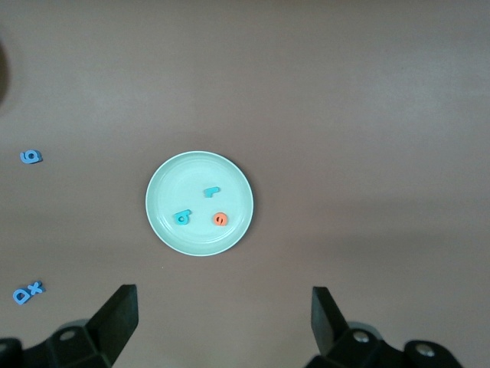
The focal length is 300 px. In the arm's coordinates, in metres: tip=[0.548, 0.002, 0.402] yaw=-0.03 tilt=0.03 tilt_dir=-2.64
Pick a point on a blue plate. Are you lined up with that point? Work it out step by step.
Blue plate: pixel (197, 184)
Going straight down, the gripper lands at: (244, 189)
Offset right in the picture ≈ -0.087 m
Offset up in the picture ≈ 0.010 m
Picture right, in the arm's axes = (cos(yaw), sin(yaw)) = (cos(-0.03), sin(-0.03)) = (1.000, -0.030)
Picture up, in the arm's axes = (-sin(yaw), cos(yaw)) = (0.030, 1.000)
Move = offset right × picture right + offset up × picture up = -0.087 × (1.000, -0.030) + 0.010 × (0.030, 1.000) = (-0.087, 0.013) m
Goal = tip + move = (0.548, 0.002) + (-0.087, 0.013) = (0.461, 0.015) m
Length of the move = √((-0.087)² + 0.013²) = 0.088 m
Lined up (within 0.02 m)? 0.088 ≥ 0.02, so no
